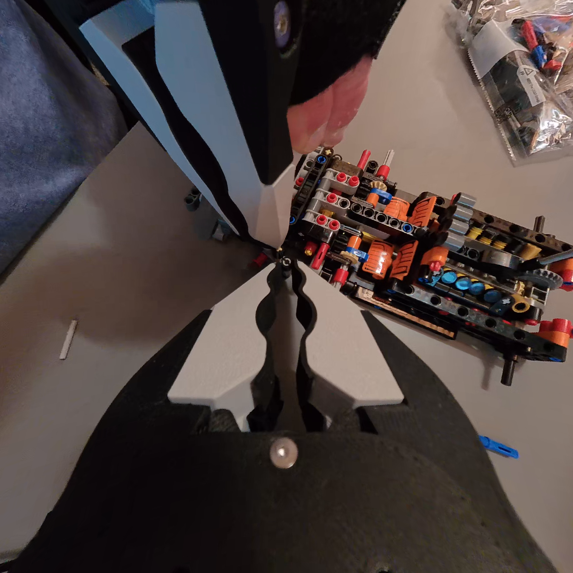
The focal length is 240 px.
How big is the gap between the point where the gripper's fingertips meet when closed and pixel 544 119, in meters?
0.241

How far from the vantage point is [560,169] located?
20.0 centimetres

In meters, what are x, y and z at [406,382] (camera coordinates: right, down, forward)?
(0.034, 0.027, 0.068)

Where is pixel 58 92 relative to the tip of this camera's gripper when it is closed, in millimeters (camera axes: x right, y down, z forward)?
(-169, -128, 25)

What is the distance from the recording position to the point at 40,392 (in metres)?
0.146

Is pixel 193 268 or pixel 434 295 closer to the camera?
pixel 434 295

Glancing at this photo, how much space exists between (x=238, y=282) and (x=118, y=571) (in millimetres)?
140

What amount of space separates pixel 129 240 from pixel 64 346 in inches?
3.13

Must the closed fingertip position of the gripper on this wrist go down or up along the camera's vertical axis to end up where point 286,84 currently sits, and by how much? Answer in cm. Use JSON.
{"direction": "up", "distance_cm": 3.0}

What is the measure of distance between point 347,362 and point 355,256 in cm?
8.8

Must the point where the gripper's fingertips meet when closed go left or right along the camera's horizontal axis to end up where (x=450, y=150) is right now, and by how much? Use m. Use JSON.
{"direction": "right", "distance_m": 0.139}

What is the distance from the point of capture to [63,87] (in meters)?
0.186

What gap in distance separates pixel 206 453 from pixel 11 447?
0.175 metres

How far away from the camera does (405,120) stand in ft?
0.701

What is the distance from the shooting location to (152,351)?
0.154 m

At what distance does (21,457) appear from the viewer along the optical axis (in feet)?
0.445

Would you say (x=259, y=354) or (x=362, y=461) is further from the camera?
(x=259, y=354)

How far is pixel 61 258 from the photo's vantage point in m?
0.171

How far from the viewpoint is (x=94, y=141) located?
20.0 cm

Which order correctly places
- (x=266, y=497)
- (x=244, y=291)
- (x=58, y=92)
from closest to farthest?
(x=266, y=497) < (x=244, y=291) < (x=58, y=92)

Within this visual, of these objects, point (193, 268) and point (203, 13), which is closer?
point (203, 13)

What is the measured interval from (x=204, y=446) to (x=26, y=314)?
0.624ft

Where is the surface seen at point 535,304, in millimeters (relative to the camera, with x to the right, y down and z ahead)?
(144, 10, 139)

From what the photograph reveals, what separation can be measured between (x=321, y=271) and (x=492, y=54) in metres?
0.262

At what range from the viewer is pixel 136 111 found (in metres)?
0.092

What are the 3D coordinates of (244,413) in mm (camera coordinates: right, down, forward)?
(-13, 39, 73)

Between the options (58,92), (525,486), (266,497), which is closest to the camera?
(266,497)
